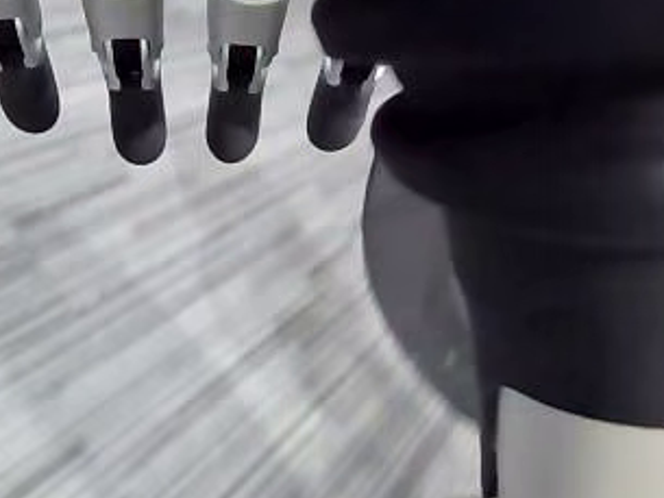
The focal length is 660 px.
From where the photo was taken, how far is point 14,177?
0.62m

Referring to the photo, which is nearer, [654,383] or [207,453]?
[654,383]

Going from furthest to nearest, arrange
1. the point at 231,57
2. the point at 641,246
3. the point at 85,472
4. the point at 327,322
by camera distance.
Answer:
the point at 327,322, the point at 85,472, the point at 231,57, the point at 641,246

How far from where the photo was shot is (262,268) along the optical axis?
76.1 centimetres

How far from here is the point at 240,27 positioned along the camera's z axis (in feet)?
0.47

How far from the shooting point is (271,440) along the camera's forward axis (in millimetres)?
679

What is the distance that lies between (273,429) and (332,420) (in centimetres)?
7.7

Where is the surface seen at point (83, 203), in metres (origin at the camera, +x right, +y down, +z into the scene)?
(-0.260, -0.047, 0.660)

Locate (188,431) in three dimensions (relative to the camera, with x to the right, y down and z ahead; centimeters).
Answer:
(-14.2, 18.0, 63.1)

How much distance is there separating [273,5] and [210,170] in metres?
0.65

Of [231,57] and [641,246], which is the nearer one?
[641,246]

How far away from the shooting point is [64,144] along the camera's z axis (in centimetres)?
67.3

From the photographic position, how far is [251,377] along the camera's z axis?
696 millimetres

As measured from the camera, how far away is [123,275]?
0.66 meters

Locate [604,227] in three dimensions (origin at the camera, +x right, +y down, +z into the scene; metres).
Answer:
(0.026, -0.002, 0.066)

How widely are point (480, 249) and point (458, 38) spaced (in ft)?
0.08

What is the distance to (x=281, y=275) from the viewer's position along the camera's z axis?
2.539ft

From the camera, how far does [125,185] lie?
699 millimetres

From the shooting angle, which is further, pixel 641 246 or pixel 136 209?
pixel 136 209

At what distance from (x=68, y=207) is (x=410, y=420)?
46.2 cm

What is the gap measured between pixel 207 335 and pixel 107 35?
0.57 metres

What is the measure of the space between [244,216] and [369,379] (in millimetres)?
243

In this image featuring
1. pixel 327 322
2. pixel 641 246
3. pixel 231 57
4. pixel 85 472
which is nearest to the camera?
pixel 641 246
